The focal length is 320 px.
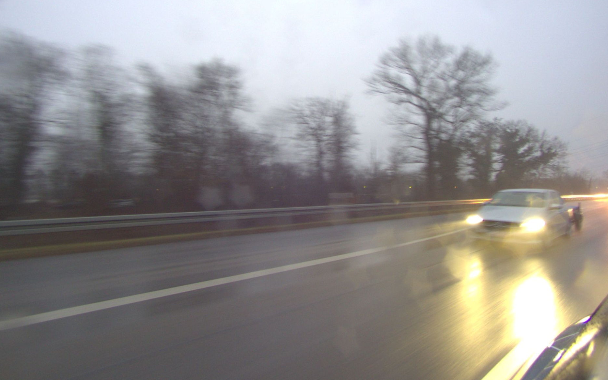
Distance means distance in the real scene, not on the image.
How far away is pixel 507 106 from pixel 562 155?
3642cm

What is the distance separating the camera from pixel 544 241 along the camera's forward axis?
818cm

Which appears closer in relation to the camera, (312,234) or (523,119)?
(312,234)

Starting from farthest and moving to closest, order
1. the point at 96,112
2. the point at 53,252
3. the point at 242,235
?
the point at 96,112
the point at 242,235
the point at 53,252

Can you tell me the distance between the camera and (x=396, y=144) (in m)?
44.8

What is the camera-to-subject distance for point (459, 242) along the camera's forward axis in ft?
29.2

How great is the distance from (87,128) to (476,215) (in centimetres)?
3756

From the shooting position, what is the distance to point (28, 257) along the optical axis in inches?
264

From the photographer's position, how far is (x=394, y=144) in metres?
45.1

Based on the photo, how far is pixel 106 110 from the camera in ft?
112

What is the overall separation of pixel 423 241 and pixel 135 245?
7.67 m

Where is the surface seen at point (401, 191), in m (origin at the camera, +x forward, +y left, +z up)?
(49.60, -14.91, -0.30)

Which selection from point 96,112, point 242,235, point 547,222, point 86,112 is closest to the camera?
point 547,222

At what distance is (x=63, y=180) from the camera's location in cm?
3867

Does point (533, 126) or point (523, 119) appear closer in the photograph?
point (533, 126)

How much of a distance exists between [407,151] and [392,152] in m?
2.00

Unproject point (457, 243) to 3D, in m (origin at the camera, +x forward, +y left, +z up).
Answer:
(8.85, -4.13, -1.40)

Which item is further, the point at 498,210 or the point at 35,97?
the point at 35,97

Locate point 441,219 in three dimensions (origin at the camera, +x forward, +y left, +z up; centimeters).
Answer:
(1558, -652, -134)

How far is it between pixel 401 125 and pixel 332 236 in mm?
37070

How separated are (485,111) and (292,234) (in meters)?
41.3

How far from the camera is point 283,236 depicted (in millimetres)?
9665

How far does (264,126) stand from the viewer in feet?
117
